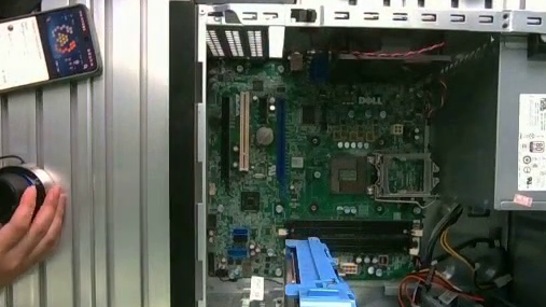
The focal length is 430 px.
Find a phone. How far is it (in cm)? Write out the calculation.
Position in the image: (38, 49)
Edges: (15, 19), (29, 86)
Size in pixels = √((29 - 15)² + (86 - 19)²) = 68 px
Physical size ≈ 7.5 cm
Distance = focal length · physical size / size in pixels = 430 · 7.5 / 68 = 47.4 cm
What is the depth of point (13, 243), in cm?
43.8
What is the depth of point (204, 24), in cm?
31.9
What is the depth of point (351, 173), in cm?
47.7
